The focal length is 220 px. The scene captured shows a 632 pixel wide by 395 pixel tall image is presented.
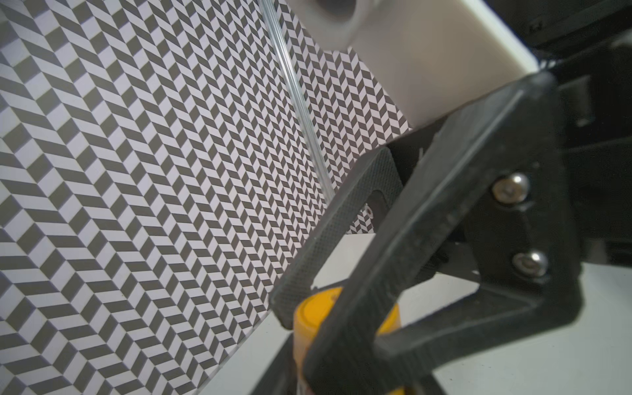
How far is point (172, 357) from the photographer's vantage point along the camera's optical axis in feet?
1.346

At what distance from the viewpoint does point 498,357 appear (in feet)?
1.029

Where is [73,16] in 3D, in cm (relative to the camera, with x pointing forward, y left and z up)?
(33.1, 38.9, 27.1)

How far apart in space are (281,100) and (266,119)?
0.306 feet

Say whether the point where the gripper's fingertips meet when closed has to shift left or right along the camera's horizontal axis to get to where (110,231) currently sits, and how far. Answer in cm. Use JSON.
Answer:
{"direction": "left", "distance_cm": 36.0}

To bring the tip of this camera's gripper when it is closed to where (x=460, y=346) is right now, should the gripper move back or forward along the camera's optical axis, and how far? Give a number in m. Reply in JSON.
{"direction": "back", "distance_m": 0.035}

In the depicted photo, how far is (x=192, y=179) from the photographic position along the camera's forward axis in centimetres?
45.1

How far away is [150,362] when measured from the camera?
386mm

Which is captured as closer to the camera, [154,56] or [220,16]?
[154,56]

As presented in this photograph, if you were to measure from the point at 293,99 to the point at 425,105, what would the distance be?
0.680m

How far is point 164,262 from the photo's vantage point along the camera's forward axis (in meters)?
0.407

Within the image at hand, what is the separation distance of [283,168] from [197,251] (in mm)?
310

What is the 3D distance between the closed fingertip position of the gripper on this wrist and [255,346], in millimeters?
467

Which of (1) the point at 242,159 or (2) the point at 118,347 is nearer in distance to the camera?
(2) the point at 118,347

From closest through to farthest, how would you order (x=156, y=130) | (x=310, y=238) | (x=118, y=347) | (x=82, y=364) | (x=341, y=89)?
1. (x=310, y=238)
2. (x=82, y=364)
3. (x=118, y=347)
4. (x=156, y=130)
5. (x=341, y=89)

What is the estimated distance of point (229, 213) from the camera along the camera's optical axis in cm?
51.0

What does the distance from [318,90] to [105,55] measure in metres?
0.475

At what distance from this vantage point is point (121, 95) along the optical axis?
14.53 inches

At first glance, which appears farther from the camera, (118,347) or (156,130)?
(156,130)

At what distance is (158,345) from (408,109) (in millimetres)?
532

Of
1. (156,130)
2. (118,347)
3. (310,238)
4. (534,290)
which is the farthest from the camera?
(156,130)

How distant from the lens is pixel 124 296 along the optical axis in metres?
0.362

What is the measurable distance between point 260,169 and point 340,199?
539mm

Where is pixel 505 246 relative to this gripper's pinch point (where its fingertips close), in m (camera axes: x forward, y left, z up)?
(-0.029, -0.051, 0.041)

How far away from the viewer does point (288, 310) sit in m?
0.085

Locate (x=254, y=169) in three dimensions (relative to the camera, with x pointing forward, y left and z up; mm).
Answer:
(569, 206, 102)

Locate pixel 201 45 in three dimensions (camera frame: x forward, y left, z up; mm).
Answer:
(474, 286, 336)
